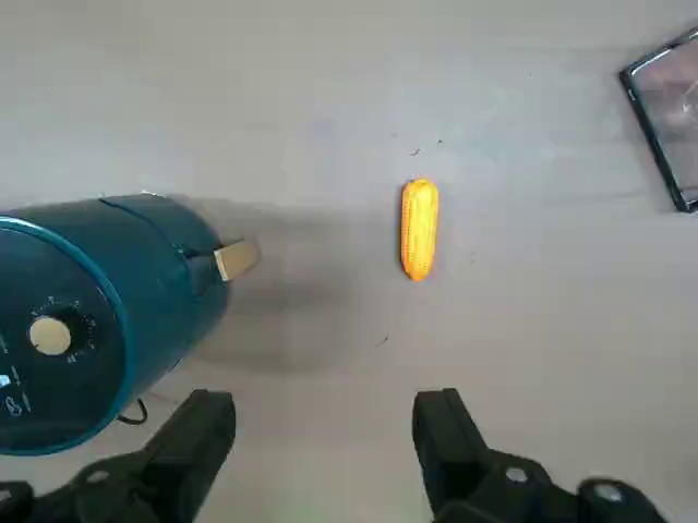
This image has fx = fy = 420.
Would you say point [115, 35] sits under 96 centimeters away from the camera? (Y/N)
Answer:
Y
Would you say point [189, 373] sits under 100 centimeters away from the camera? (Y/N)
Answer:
Y
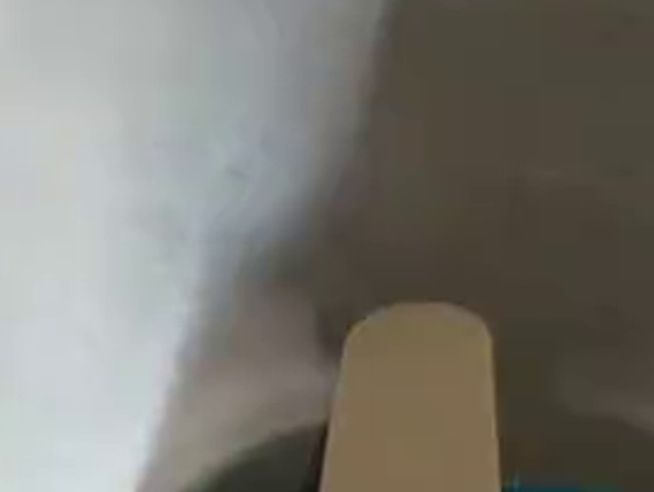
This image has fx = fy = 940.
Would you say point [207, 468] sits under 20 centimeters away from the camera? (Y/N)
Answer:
N
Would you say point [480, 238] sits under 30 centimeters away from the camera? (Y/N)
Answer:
Y
